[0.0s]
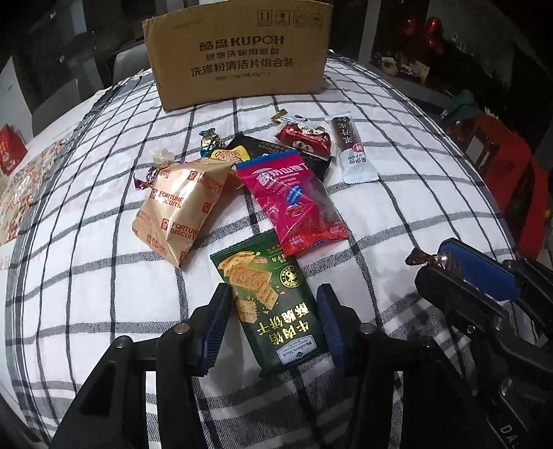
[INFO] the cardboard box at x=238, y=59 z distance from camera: 19.7cm.
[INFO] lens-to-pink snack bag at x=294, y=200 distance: 13.3cm.
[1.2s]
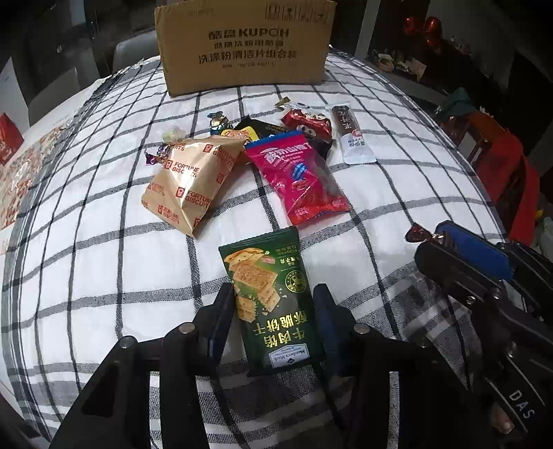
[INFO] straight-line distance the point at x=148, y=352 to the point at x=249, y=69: 32.4cm.
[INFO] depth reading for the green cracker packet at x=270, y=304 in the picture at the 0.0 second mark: 11.2cm.
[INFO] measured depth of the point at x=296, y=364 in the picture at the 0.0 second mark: 10.3cm.
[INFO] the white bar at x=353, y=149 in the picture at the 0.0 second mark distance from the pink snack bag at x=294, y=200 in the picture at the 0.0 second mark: 9.4cm.
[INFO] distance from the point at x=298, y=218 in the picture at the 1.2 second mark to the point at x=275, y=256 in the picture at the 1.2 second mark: 3.4cm.
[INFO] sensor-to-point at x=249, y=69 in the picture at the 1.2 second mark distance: 23.0cm.
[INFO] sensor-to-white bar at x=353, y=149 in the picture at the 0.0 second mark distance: 17.6cm.
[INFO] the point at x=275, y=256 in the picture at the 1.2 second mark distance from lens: 12.5cm.
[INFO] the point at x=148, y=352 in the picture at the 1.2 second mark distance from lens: 6.3cm.
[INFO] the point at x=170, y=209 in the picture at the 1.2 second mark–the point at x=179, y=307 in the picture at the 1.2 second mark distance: 6.6cm.
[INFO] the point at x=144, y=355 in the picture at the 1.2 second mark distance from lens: 6.2cm.
